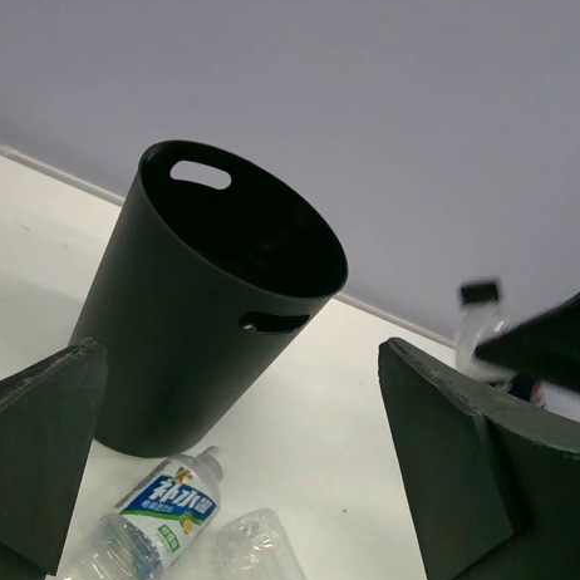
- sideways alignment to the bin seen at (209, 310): left: 1.2 inches
